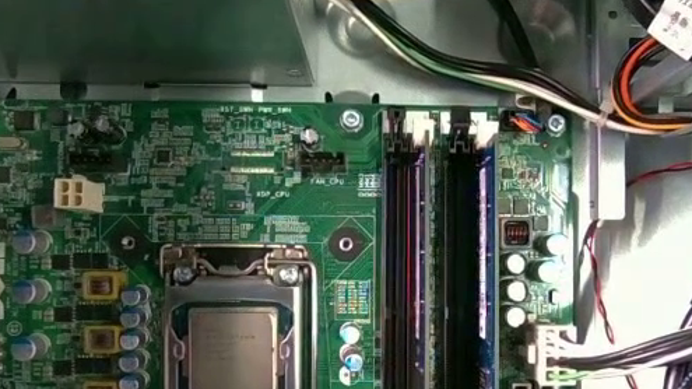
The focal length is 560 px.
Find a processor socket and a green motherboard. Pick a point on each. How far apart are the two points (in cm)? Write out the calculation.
Processor socket: pixel (235, 357), depth ≈ 18.6 cm
Green motherboard: pixel (160, 160), depth ≈ 19.1 cm
Offset across the image ≈ 7.3 cm
Depth offset = 19.1 - 18.6 = 0.5 cm
Straight-line distance = sqrt(offset across the image^2 + depth offset^2) = sqrt(7.3^2 + 0.5^2) = 7.3 cm
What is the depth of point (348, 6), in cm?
18.4
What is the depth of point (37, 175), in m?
0.190
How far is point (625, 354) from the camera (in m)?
0.155
